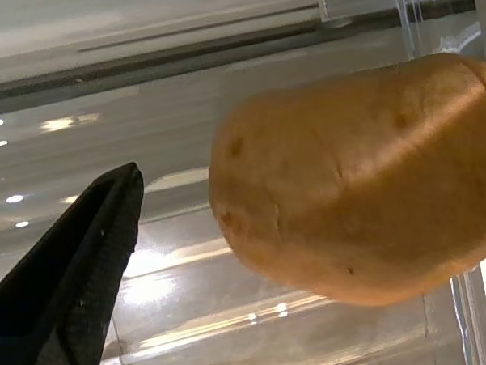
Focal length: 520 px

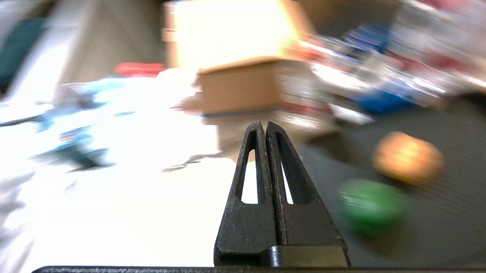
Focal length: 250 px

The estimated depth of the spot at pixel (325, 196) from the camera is 46.0 cm.
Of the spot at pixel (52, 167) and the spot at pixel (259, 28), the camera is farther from the spot at pixel (52, 167).
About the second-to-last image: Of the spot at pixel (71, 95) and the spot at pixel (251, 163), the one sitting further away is the spot at pixel (71, 95).
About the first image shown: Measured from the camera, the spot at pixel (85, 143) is 20.0 cm away.
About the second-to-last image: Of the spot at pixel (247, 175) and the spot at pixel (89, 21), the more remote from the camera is the spot at pixel (89, 21).
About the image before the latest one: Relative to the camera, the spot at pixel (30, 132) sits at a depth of 20.0 cm.
